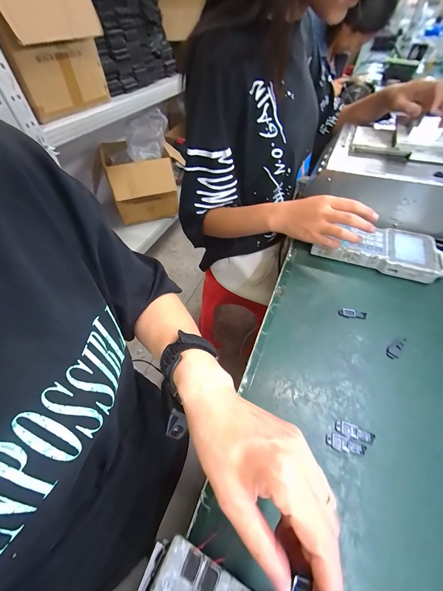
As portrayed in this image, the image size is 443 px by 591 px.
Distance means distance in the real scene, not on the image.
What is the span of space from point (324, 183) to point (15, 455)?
57.4 centimetres

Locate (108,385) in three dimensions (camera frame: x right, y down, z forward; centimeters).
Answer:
(-10.2, 8.2, 21.5)

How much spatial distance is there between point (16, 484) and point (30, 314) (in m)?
0.11

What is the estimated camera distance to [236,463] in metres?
0.16

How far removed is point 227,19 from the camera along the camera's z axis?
361 millimetres

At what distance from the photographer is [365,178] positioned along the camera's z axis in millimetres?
431

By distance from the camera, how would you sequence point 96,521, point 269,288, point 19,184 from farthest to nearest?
point 269,288 → point 96,521 → point 19,184

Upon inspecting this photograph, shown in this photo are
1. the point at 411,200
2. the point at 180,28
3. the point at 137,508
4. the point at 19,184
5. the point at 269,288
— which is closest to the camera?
the point at 19,184

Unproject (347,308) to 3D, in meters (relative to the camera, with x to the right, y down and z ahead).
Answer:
(0.199, 0.021, 0.375)

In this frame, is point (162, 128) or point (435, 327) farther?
point (162, 128)

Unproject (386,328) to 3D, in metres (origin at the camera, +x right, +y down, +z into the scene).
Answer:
(0.242, 0.048, 0.348)

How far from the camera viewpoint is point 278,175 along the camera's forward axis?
0.52 meters

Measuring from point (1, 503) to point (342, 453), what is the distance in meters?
0.30

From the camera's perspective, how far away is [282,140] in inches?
18.64

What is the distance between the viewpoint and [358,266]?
436 mm

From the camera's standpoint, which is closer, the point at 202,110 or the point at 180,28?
the point at 202,110

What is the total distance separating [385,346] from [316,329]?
0.09 meters

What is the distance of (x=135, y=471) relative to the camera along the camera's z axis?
13.40 inches

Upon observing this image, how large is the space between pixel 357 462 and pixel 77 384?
0.29 metres

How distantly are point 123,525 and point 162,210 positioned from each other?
130.6 centimetres

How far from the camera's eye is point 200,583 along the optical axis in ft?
0.61

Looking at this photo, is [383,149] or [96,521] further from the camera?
[383,149]

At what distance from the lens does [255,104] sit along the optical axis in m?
0.43
